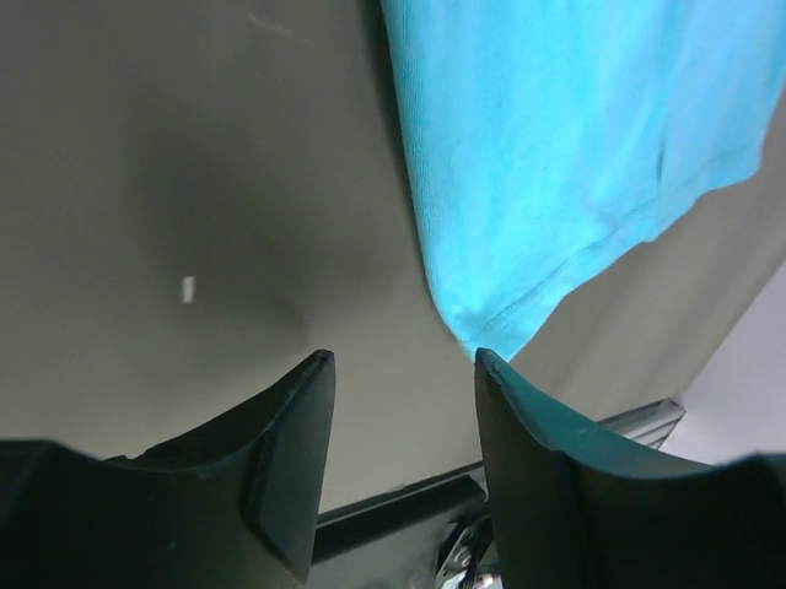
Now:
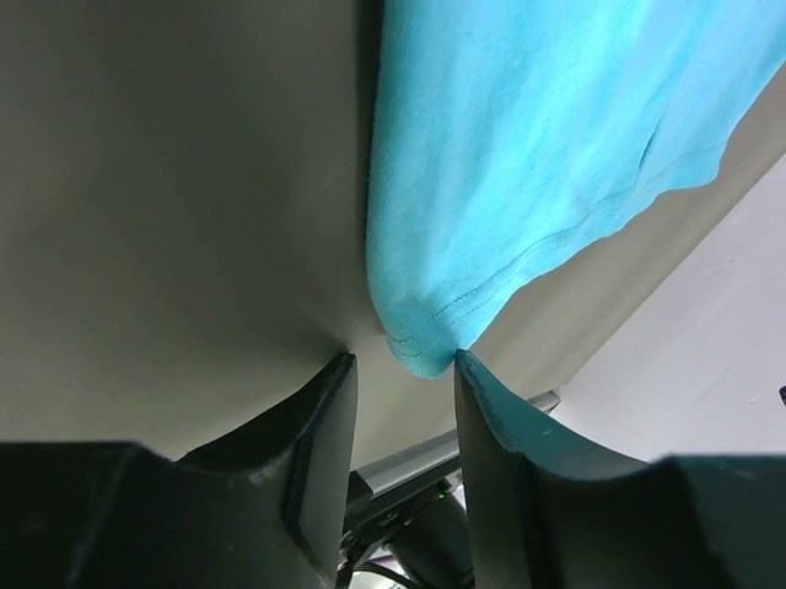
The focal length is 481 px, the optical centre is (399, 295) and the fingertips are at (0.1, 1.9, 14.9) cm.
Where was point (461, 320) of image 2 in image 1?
[513, 323]
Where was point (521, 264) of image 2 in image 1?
[562, 274]
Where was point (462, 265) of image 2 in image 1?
[506, 281]
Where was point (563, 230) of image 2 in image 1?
[594, 242]
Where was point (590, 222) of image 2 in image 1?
[622, 232]
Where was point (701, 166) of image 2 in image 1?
[738, 164]
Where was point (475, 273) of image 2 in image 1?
[519, 285]
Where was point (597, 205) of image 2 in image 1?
[626, 217]
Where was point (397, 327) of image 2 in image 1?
[460, 333]
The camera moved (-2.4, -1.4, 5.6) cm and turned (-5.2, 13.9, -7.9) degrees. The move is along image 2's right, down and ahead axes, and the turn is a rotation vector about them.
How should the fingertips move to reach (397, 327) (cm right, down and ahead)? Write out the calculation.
Same point in image 1: (460, 333)
Lens distortion: small
Without the rotation = (460, 333) rotated by (5.2, -13.9, 7.9) degrees = (340, 289)
Parallax in x = 340 − 397 = -57 px
Pixels from centre = 340 − 399 = -59 px
Depth = (focal length × move right − pixels from centre × move ahead) ÷ parallax = (481 × (-2.4) − (-59) × 5.6) ÷ (-57) = (-1154.4 − (-330.4)) ÷ (-57) = -824 ÷ (-57) = 14.5 cm
Right of the camera = (x − centre x) × depth ÷ focal length = (397 − 399) × 14.5 ÷ 481 = -0.1 cm
Down from the camera = (y − centre y) × depth ÷ focal length = (327 − 295) × 14.5 ÷ 481 = 1.0 cm
From the fingertips = (right, down, depth) − fingertips = (-0.1, 1.0, 14.5) − (0.1, 1.9, 14.9) = (-0.2, -0.9, -0.4) cm
Is that point where the fingertips would close? maybe
